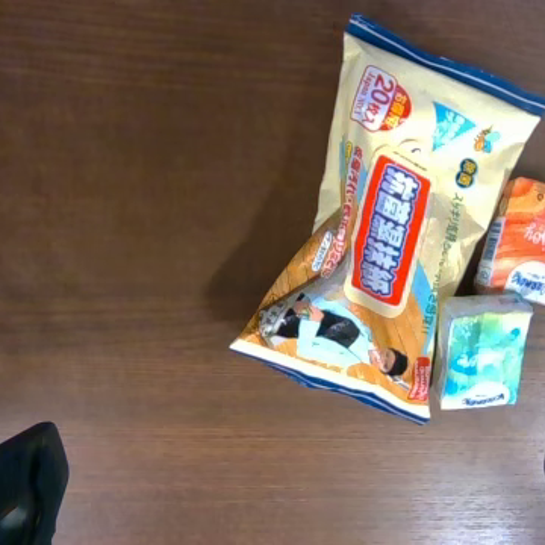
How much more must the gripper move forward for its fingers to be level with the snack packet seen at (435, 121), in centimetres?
It's 24.0 centimetres.

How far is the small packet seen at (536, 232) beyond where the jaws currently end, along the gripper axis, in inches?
Roughly 8.8 inches ahead of the tips.

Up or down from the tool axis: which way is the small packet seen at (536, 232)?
It's down in the gripper's frame.

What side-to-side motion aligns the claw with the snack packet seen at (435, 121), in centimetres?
Around 7.6 centimetres to the right.

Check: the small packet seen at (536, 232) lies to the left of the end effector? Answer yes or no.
No

